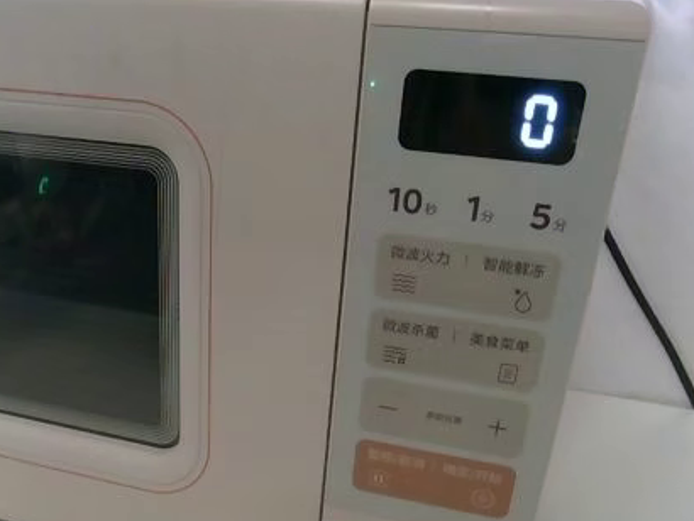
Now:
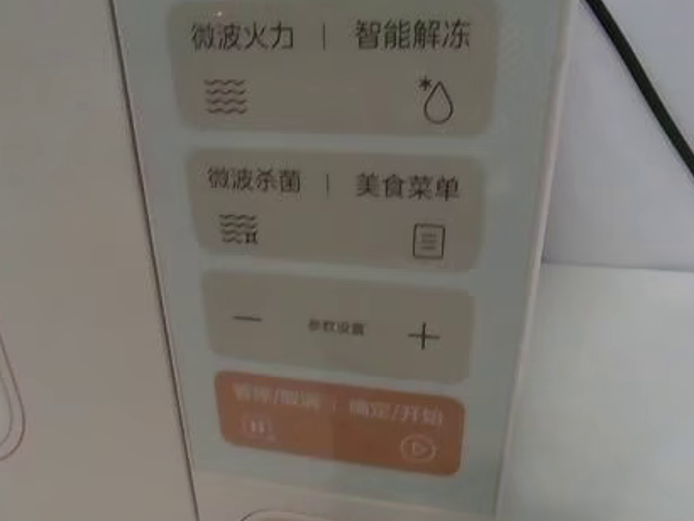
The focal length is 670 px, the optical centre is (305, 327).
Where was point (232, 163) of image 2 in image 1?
[399, 318]
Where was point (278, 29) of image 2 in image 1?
[441, 254]
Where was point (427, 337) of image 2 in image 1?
[499, 428]
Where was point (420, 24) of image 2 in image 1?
[519, 263]
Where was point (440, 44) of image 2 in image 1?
[528, 274]
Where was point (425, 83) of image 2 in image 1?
[517, 292]
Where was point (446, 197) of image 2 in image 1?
[521, 350]
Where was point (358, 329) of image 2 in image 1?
[457, 420]
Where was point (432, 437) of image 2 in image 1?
[493, 491]
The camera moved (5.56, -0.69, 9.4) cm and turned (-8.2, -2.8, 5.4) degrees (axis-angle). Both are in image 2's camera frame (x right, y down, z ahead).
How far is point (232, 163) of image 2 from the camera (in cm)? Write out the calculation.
Same point in image 1: (399, 318)
Lens distortion: small
Without the rotation = (399, 318) rotated by (8.2, 2.8, -5.4) degrees = (428, 210)
Disparity in x = 428 − 232 = 196 px
Pixels from centre = 428 − 305 = 123 px
Depth = (focal length × move right − pixels from centre × move ahead) ÷ disparity = (670 × 5.56 − 123 × 9.4) ÷ 196 = (3725.2 − 1156.2) ÷ 196 = 2569 ÷ 196 = 13.1 cm
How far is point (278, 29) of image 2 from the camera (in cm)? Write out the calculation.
Same point in image 1: (441, 254)
Lens distortion: small
Without the rotation = (441, 254) rotated by (8.2, 2.8, -5.4) degrees = (467, 139)
Disparity in x = 467 − 278 = 189 px
Pixels from centre = 467 − 305 = 162 px
Depth = (focal length × move right − pixels from centre × move ahead) ÷ disparity = (670 × 5.56 − 162 × 9.4) ÷ 189 = (3725.2 − 1522.8) ÷ 189 = 2202.4 ÷ 189 = 11.7 cm
